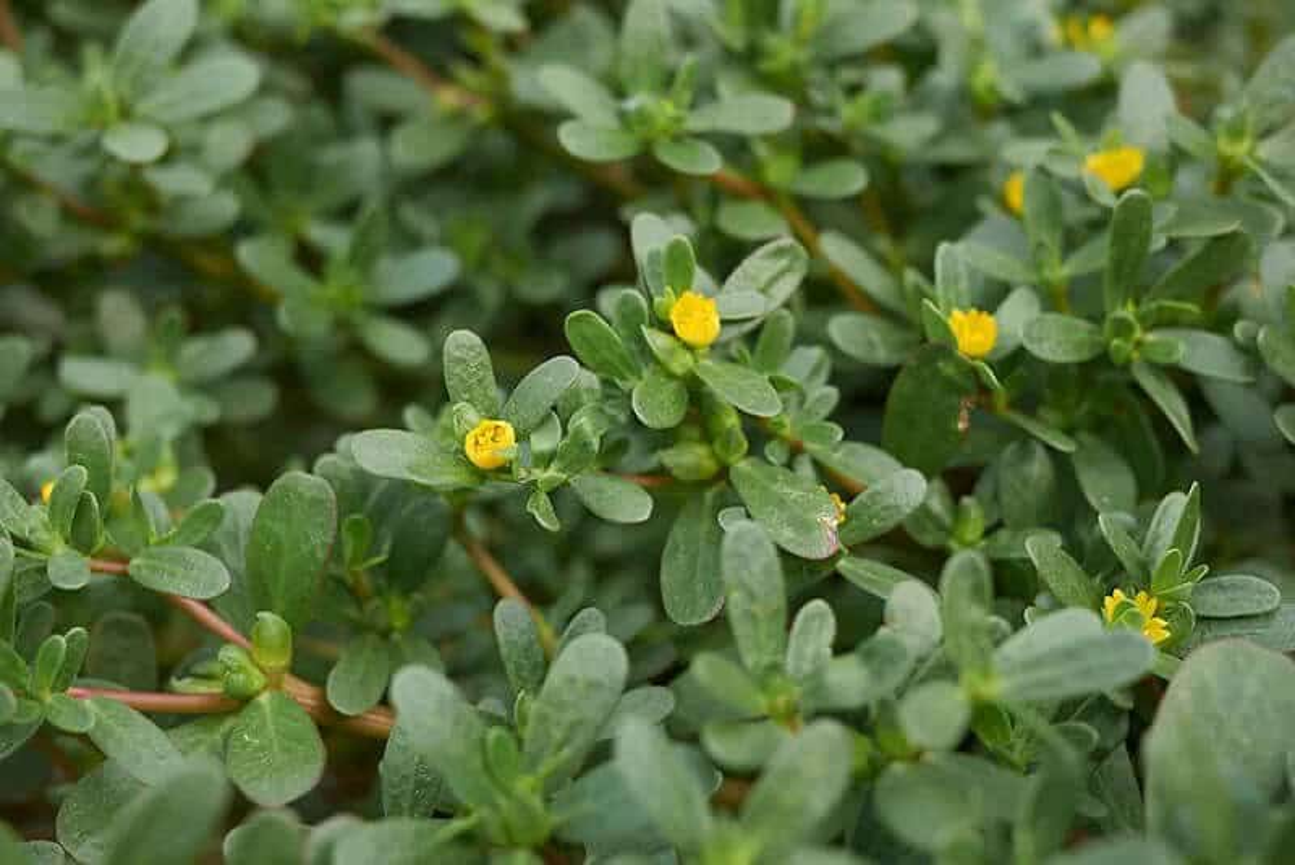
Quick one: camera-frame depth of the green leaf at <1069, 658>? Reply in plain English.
Relative to the camera, the green leaf at <1069, 658> sits at a depth of 297 mm.
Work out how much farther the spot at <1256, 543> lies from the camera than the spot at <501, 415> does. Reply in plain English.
How much farther the spot at <1256, 543> is than the spot at <501, 415> from the camera: 66 mm.
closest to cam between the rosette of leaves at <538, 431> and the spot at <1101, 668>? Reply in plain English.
Depth-wise, of the rosette of leaves at <538, 431> and the spot at <1101, 668>, the nearer is the spot at <1101, 668>.
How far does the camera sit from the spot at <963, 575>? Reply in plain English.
The distance between the lens and the spot at <963, 575> is 301 mm.
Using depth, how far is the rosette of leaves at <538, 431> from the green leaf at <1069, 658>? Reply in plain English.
As the crow flies, the rosette of leaves at <538, 431> to the green leaf at <1069, 658> is 91 mm.
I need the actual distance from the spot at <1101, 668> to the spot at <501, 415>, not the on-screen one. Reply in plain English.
From the spot at <1101, 668> to the spot at <501, 415> it is 102 mm.
